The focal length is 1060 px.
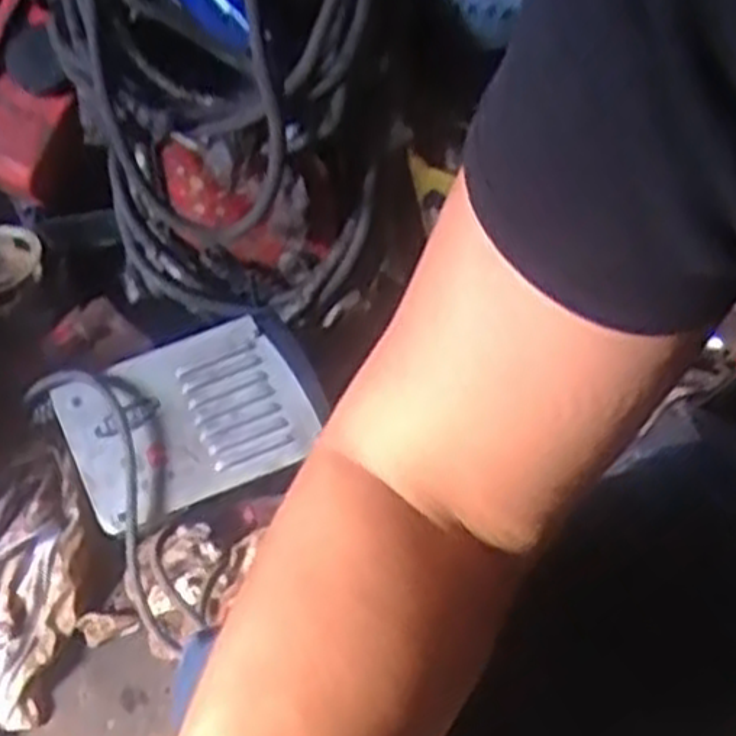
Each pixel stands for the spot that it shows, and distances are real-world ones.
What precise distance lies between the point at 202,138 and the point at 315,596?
692mm

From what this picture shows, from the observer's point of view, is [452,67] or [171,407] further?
[452,67]

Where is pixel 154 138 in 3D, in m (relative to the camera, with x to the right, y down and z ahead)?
(-0.192, -0.205, 0.960)

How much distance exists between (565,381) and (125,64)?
823mm

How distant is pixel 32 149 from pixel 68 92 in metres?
0.07

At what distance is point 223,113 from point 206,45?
6.1 cm

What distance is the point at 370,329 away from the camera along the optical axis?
1.07m

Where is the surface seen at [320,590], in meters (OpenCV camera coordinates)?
(-0.014, 0.065, 0.302)

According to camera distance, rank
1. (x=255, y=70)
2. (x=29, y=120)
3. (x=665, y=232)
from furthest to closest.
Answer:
(x=29, y=120) → (x=255, y=70) → (x=665, y=232)

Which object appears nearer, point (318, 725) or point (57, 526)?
point (318, 725)

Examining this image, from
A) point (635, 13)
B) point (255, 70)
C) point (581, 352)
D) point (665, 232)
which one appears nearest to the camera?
point (635, 13)

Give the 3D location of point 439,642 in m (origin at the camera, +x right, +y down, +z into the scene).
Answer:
(0.022, 0.083, 0.316)

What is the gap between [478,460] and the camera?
0.31 metres

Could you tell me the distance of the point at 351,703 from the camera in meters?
0.29

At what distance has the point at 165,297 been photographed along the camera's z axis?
1.05 metres

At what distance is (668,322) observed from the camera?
0.27m

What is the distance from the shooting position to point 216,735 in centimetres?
28.7

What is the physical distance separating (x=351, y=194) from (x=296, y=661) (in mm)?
722

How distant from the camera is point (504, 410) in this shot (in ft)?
0.96

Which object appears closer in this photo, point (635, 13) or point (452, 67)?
point (635, 13)

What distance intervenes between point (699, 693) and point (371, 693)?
17.2cm

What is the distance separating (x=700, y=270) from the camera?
10.16 inches

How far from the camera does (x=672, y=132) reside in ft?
0.74
